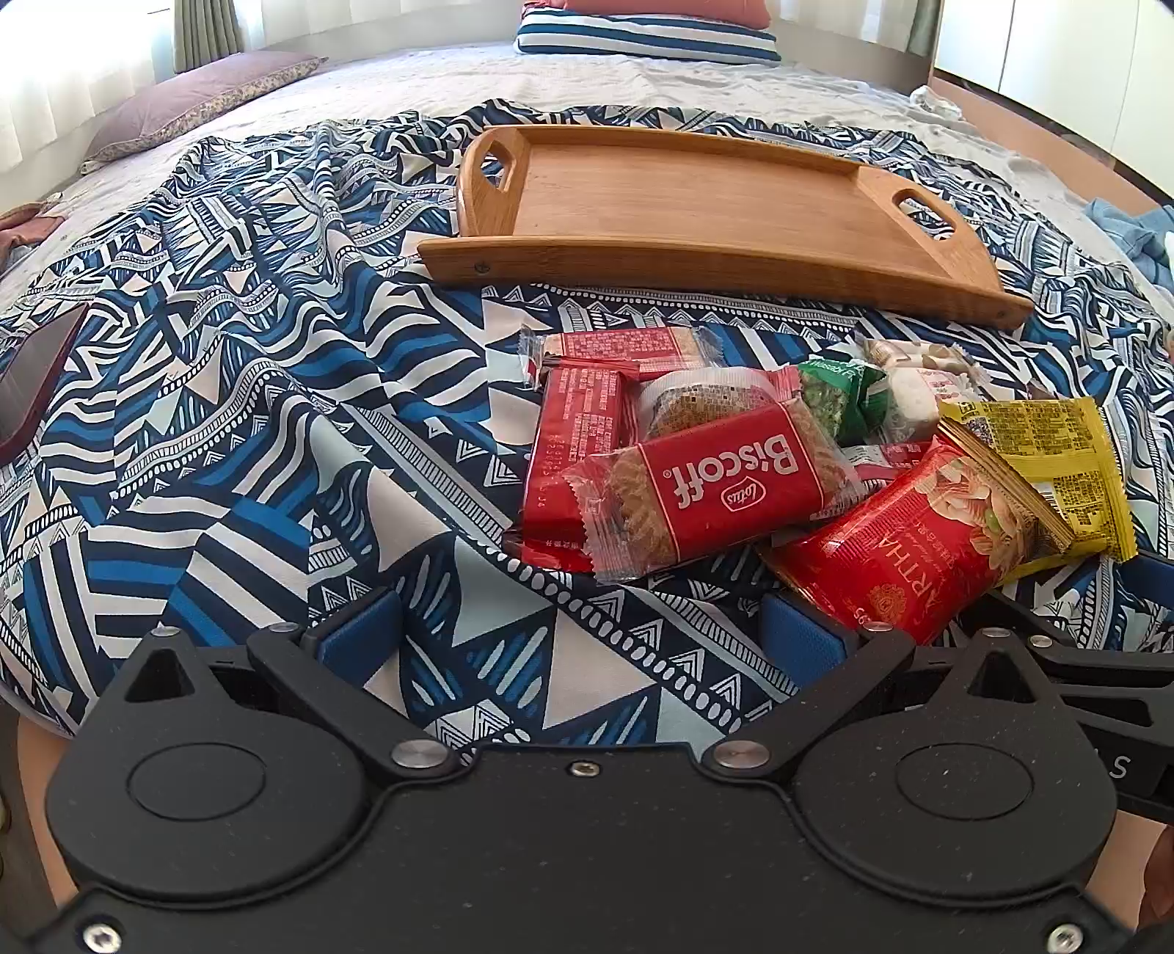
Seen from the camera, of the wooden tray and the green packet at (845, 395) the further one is the wooden tray.
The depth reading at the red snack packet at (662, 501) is 0.146m.
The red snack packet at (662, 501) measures 0.035m across.
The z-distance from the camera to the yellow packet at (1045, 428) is 0.158m.
